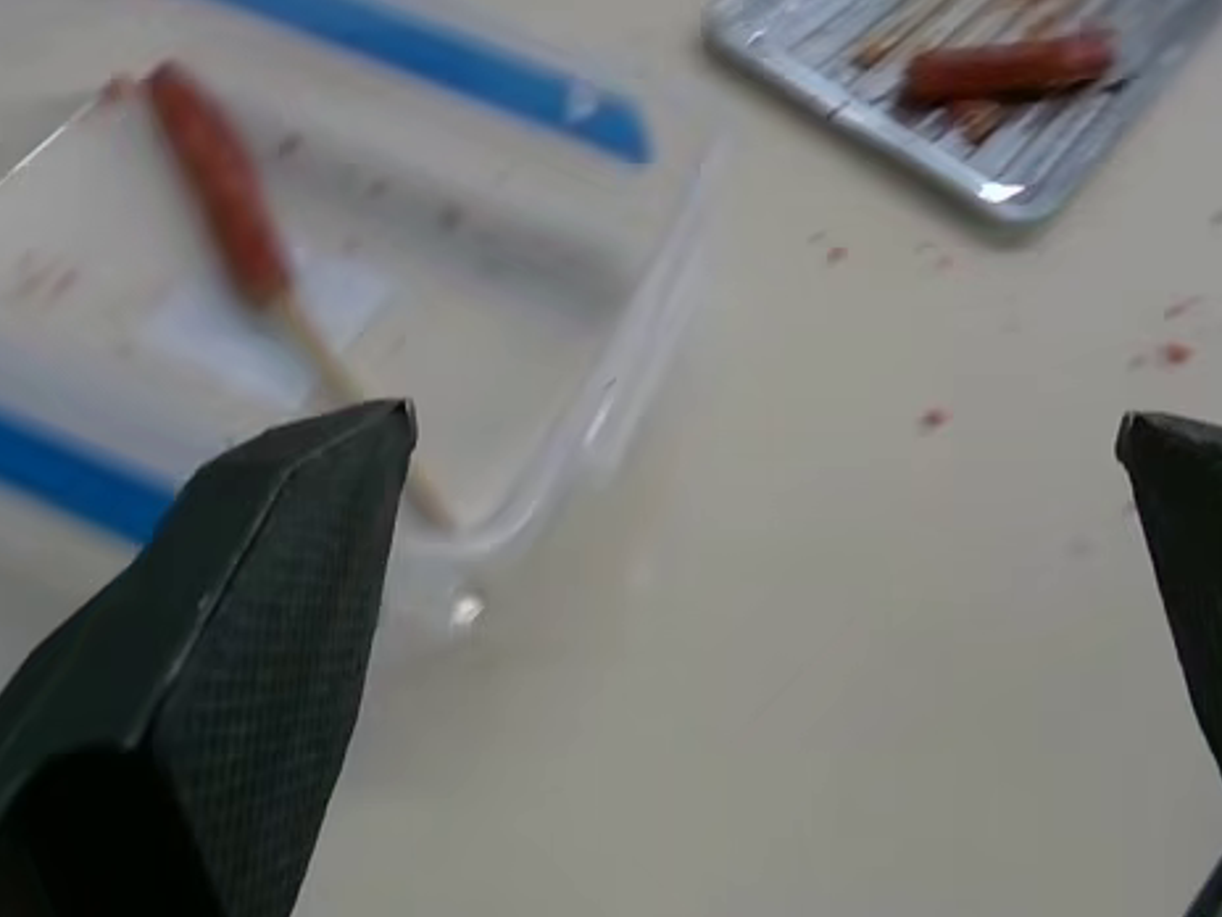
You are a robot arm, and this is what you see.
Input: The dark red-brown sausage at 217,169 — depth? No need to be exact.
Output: about 11 inches
